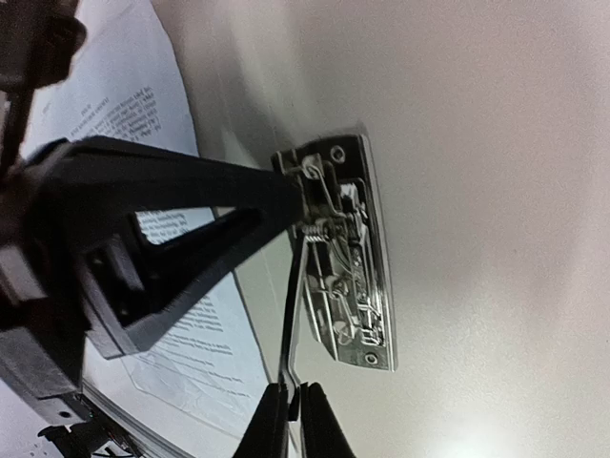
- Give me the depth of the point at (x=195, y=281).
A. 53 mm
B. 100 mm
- B
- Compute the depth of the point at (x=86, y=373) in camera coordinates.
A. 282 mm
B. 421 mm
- B
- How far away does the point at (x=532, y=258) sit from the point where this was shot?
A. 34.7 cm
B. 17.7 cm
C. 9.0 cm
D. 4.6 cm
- C
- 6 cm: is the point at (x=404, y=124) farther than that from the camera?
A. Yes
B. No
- A
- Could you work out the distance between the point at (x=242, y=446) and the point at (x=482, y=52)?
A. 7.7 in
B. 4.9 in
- B
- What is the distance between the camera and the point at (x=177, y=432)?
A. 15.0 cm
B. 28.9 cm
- B
